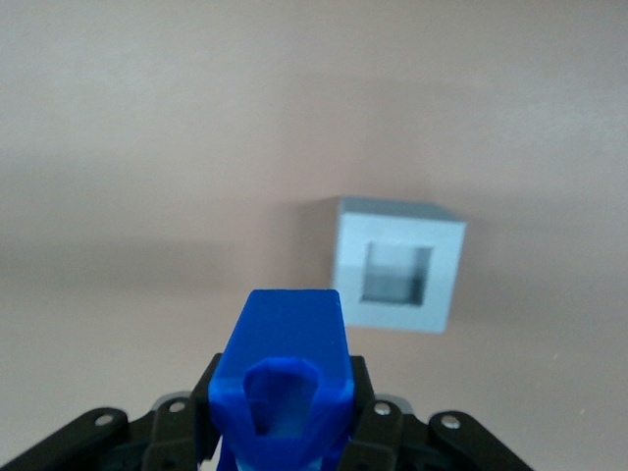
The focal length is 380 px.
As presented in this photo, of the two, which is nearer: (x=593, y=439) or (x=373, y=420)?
(x=373, y=420)

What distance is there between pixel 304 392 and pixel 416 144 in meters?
0.265

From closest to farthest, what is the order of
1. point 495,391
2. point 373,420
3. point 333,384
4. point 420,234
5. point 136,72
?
point 373,420 < point 333,384 < point 420,234 < point 136,72 < point 495,391

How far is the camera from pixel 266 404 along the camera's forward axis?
0.414 feet

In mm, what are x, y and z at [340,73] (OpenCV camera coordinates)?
(19, -140, 323)

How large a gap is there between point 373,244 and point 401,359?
17.0cm

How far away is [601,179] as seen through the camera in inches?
13.59

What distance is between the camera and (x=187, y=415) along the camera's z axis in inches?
4.11

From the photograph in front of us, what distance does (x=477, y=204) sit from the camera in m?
0.352

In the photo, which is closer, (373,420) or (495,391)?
(373,420)

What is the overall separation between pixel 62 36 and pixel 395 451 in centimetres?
39.4

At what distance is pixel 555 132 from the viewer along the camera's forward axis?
0.335m

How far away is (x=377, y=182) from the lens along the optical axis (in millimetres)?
348

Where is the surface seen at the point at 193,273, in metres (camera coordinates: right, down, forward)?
(-0.123, 0.037, 0.372)

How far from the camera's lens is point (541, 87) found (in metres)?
0.325

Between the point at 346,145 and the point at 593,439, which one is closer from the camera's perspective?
the point at 346,145

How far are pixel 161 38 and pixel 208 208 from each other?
14.9cm

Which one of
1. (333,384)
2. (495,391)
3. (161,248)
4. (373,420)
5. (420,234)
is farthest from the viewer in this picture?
(495,391)

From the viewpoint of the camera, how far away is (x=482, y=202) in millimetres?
352

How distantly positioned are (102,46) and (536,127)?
38.3cm

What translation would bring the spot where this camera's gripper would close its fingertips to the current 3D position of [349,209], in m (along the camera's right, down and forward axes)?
(0.034, -0.074, 0.139)

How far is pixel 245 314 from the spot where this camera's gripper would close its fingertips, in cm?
3.2

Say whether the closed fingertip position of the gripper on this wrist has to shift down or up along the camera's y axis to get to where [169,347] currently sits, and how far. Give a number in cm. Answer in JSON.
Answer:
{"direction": "down", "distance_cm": 6.4}

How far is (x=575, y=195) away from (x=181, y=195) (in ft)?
1.207

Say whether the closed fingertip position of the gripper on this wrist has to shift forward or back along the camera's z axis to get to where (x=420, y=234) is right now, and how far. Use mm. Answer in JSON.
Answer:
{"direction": "forward", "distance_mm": 125}

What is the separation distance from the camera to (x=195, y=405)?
10.9 centimetres

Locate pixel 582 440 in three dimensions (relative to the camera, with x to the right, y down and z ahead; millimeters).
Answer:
(296, 229, 420)
